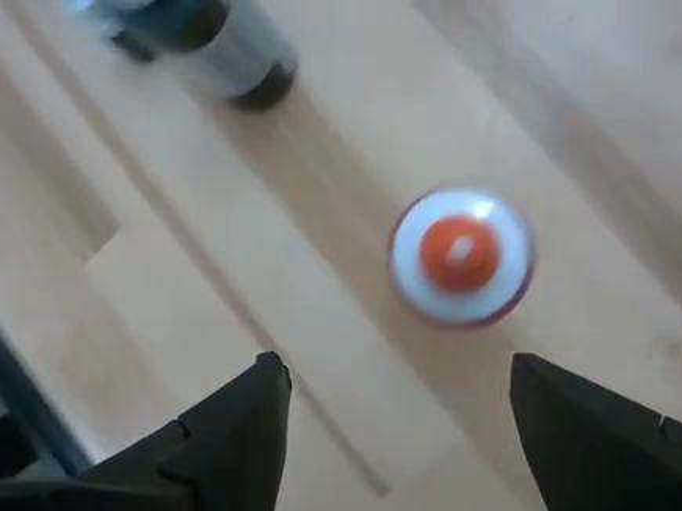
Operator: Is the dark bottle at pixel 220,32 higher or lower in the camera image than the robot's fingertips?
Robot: higher
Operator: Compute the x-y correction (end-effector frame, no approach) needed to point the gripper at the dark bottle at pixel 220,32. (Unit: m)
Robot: 0.050 m left, 0.073 m up
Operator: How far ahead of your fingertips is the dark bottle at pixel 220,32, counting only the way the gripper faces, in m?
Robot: 0.069 m
